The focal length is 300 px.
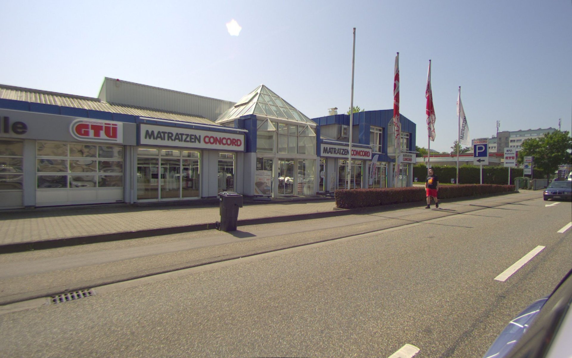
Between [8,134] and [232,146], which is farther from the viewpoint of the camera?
[232,146]

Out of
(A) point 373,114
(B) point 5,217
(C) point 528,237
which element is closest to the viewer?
(C) point 528,237

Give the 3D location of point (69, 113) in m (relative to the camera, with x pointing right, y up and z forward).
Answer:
(-8.12, 2.27, 11.29)

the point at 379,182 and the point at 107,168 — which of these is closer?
the point at 107,168

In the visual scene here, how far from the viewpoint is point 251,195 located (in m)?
16.5

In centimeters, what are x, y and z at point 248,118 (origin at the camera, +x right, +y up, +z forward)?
(-188, 309, 1662)

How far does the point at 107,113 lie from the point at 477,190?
23010 millimetres

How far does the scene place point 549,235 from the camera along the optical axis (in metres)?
7.74

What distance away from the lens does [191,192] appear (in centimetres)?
1838

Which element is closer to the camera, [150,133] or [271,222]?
[271,222]

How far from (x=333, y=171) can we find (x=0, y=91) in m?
17.4

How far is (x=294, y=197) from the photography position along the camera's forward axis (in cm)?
1701

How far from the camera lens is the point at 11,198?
35.8 ft

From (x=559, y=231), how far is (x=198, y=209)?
456 inches

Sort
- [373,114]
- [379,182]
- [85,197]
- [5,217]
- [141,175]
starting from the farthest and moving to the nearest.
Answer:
[379,182] > [373,114] > [141,175] > [85,197] > [5,217]

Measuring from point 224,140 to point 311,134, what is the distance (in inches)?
237

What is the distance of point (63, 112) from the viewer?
36.8 ft

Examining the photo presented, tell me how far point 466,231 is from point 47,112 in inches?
566

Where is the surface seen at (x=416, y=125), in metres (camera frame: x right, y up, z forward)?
(13.79, 4.92, 30.37)

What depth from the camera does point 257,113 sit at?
16894 millimetres

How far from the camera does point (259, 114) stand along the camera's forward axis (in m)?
16.9

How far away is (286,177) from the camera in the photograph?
21.8 m

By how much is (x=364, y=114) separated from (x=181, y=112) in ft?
47.4
